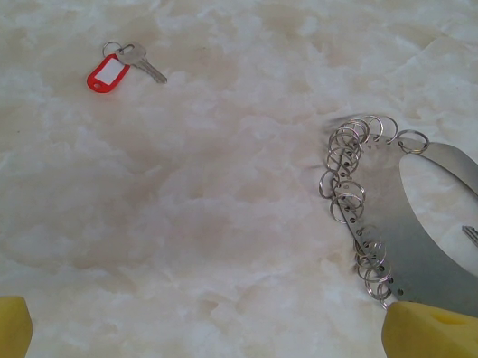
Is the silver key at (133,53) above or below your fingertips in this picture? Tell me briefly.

In the picture, the silver key at (133,53) is above the fingertips.

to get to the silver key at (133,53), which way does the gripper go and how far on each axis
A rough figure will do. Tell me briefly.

3 inches to the left, 2 inches up and 10 inches forward, relative to the hand.

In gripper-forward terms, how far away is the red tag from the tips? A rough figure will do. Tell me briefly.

About 9 inches.

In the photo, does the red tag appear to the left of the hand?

yes

